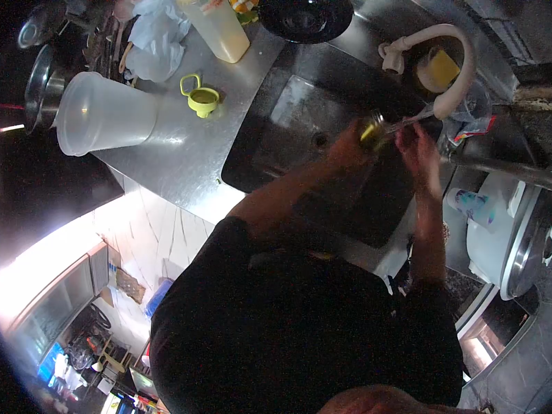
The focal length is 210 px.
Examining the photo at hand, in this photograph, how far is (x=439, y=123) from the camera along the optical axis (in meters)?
0.40

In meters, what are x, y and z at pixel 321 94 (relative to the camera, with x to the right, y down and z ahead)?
(0.169, -0.441, 0.729)

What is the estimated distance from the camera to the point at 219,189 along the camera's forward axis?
489 millimetres

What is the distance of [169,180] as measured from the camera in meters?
0.49

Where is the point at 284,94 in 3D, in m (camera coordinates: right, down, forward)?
(0.026, -0.424, 0.723)

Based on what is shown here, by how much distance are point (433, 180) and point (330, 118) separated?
552mm

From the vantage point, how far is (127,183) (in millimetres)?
1424

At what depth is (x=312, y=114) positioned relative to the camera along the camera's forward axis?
0.75 metres

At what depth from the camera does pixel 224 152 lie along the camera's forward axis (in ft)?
1.52

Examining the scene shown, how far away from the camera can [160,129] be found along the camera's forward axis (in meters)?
0.45

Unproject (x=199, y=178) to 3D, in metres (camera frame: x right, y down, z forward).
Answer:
(-0.184, -0.067, 0.483)

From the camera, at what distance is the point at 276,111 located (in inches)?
29.14

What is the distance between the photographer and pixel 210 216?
51.0 centimetres
